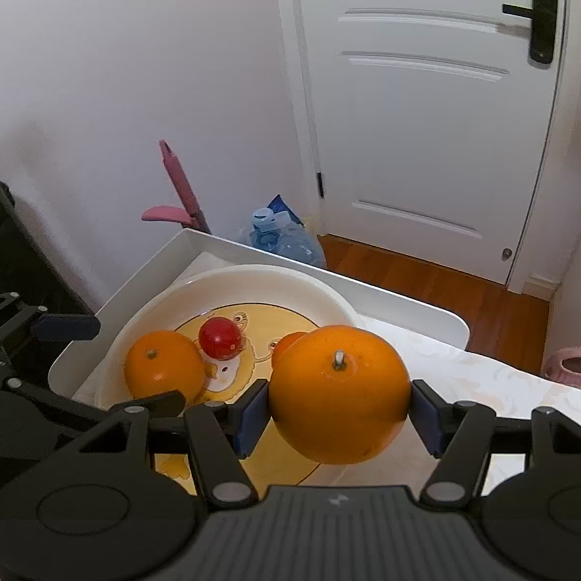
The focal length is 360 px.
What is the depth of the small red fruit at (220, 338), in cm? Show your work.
Real span ≈ 3.1 cm
Endpoints: (220, 317), (220, 360)
Span in the image = 360 - 317 = 43 px
Distance = focal length * real span / span in the image = 360 * 3.1 / 43 = 26.0 cm
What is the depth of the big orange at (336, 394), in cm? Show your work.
Real span ≈ 5.0 cm
Endpoints: (269, 394), (409, 394)
Span in the image = 409 - 269 = 140 px
Distance = focal length * real span / span in the image = 360 * 5.0 / 140 = 12.9 cm
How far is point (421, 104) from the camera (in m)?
0.927
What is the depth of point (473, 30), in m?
0.690
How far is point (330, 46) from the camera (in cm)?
90.2
